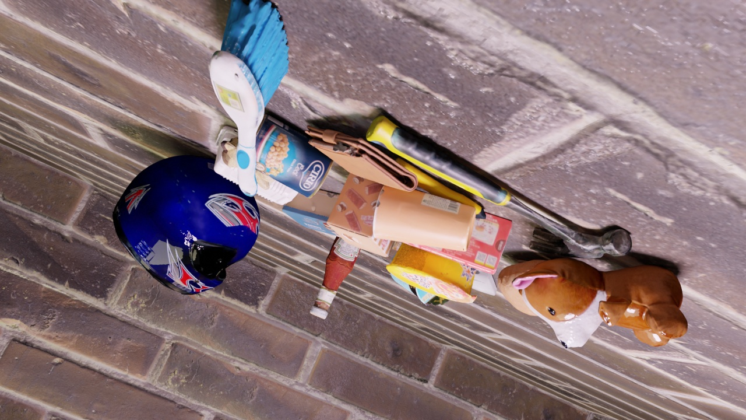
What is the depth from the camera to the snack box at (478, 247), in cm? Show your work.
Opposite edges: (406, 243), (495, 273)
True span parallel to the image plane ≈ 13.1 cm
Apparent span = √((495 - 406)² + (273 - 243)²) = 94 px
Focal length ≈ 530 px
Depth = focal length × true span / apparent span = 530 × 13.1 / 94 = 73.9 cm
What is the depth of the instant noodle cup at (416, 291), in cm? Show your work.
Opposite edges: (390, 276), (447, 302)
True span parallel to the image plane ≈ 12.3 cm
Apparent span = √((447 - 390)² + (302 - 276)²) = 63 px
Depth = focal length × true span / apparent span = 530 × 12.3 / 63 = 103.5 cm
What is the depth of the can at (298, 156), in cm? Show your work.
Opposite edges: (256, 138), (326, 176)
True span parallel to the image plane ≈ 11.1 cm
Apparent span = √((326 - 256)² + (176 - 138)²) = 80 px
Depth = focal length × true span / apparent span = 530 × 11.1 / 80 = 73.5 cm
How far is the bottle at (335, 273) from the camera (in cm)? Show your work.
Opposite edges: (347, 243), (316, 316)
True span parallel to the image plane ≈ 15.9 cm
Apparent span = √((347 - 316)² + (316 - 243)²) = 79 px
Depth = focal length × true span / apparent span = 530 × 15.9 / 79 = 106.7 cm
